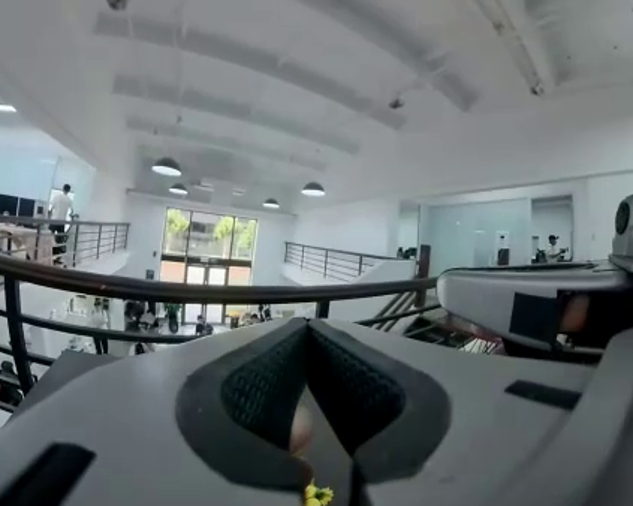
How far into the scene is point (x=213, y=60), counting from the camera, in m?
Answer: 2.166m.
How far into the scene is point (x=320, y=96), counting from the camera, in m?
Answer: 2.897m.
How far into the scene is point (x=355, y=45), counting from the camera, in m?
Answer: 1.928m.
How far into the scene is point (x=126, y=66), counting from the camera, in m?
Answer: 1.984m.
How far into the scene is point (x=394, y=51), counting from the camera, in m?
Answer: 1.934m.
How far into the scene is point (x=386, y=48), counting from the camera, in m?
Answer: 1.899m.
